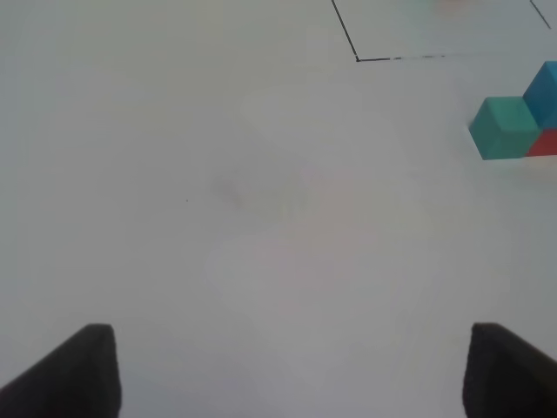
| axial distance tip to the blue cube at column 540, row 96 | 35.3cm |
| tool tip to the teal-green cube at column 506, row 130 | 39.1cm |
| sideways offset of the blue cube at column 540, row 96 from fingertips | 21.8cm to the right |
